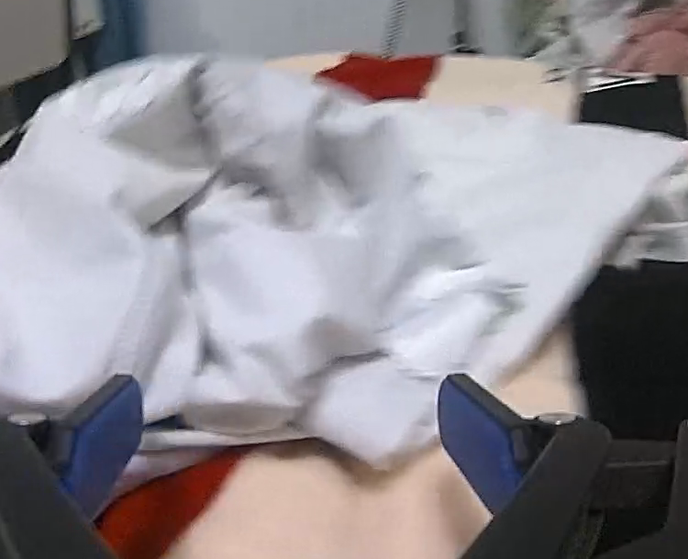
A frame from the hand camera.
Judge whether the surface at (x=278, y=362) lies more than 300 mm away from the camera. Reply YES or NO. NO
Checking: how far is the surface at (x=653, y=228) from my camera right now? roughly 29.7 cm
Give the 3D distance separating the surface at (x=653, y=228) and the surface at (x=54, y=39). roughly 127.8 cm
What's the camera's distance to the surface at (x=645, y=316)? roughly 25.2 cm
